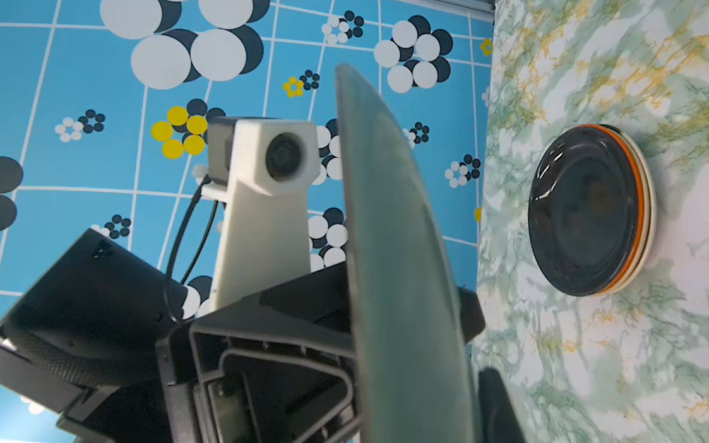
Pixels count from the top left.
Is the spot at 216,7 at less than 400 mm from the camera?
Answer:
No.
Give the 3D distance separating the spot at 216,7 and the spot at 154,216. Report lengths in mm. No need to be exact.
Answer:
305
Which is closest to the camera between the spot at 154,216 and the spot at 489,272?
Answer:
spot at 489,272
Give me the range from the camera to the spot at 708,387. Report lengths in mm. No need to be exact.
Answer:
265
